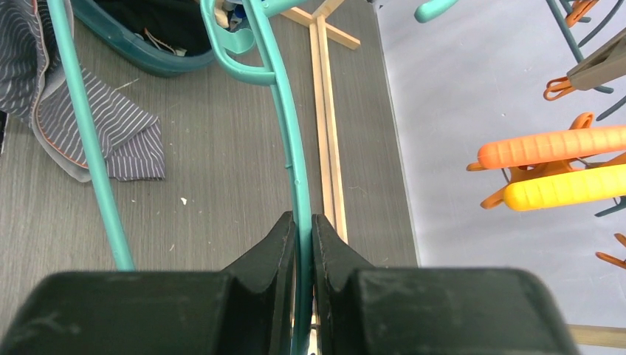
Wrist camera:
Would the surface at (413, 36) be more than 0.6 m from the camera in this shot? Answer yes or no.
Yes.
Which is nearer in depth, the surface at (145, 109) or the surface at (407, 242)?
surface at (145, 109)
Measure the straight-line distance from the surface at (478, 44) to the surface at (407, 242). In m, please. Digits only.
0.459
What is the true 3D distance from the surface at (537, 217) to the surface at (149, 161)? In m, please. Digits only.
0.650
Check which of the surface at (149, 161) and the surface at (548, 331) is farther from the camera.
surface at (149, 161)
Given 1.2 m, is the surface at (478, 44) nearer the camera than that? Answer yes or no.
Yes.
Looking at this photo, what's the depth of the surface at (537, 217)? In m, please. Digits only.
0.575
